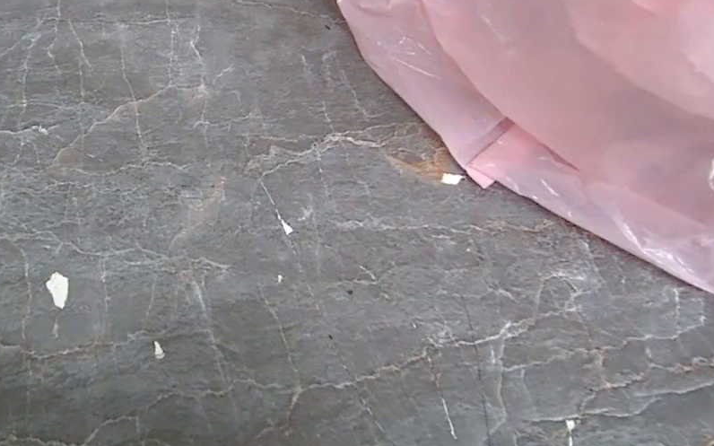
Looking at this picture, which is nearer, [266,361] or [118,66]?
[266,361]

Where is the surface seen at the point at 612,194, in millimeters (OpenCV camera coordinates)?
(69, -9, 204)

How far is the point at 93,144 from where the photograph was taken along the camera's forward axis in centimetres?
18.7

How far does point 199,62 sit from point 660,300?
16.0cm

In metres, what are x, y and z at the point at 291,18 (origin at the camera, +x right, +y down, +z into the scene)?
(-0.027, -0.076, 0.238)

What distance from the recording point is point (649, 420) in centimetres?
19.0

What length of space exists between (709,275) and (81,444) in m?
0.17

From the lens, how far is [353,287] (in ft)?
0.61

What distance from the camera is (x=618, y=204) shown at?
0.20 metres

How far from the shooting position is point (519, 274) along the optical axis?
203 mm

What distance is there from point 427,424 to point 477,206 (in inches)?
2.75

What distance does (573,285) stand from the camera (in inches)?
8.10

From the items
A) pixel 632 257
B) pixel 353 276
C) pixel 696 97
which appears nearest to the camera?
pixel 696 97

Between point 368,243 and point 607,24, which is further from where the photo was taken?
point 368,243

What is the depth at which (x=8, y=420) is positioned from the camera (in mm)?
140

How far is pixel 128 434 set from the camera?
0.15 meters

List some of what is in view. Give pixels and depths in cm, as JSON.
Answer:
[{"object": "slab", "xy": [62, 126], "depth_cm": 18.7}]
